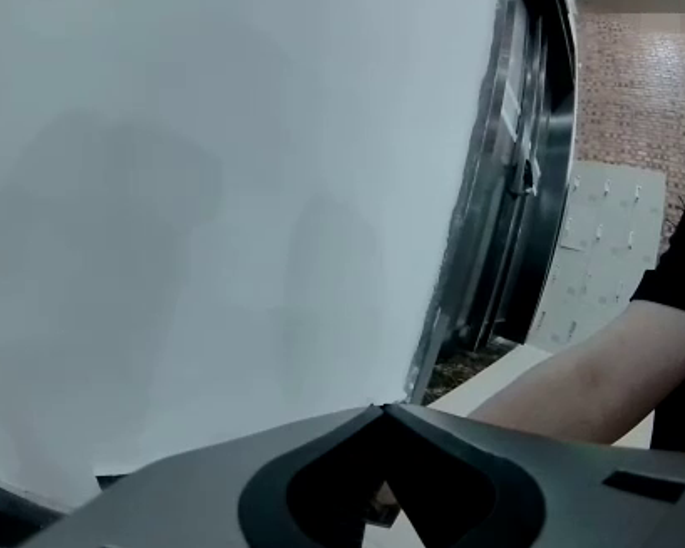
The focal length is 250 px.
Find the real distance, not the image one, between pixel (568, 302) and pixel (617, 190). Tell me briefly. 1078 millimeters or so.
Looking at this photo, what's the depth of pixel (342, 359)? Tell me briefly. Depth: 428 millimeters.
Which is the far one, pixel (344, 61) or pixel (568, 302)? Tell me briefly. It's pixel (568, 302).
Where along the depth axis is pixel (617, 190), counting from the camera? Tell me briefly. It's about 1316 millimeters away.
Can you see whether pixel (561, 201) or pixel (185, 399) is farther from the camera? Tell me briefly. Probably pixel (561, 201).
